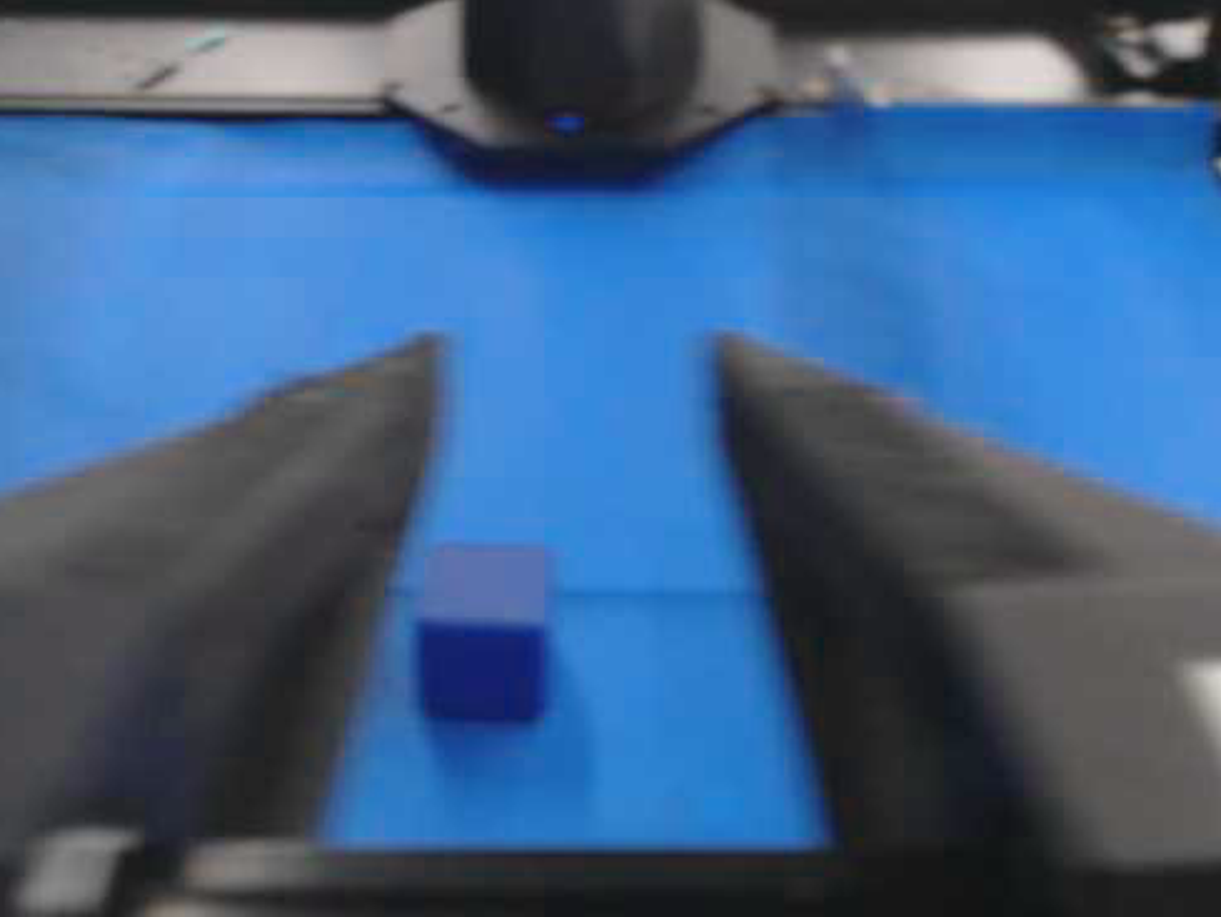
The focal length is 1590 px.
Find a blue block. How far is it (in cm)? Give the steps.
Location: (488, 593)
Edge pixels: (483, 545), (483, 720)
Apparent size = 720 - 545 = 175 px
Real size ≈ 5.4 cm
Distance from the camera = focal length * real size / apparent size = 1590 * 5.4 / 175 = 49.1 cm
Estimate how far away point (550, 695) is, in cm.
51.1
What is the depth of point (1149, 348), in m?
0.67
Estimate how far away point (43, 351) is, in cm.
66.1
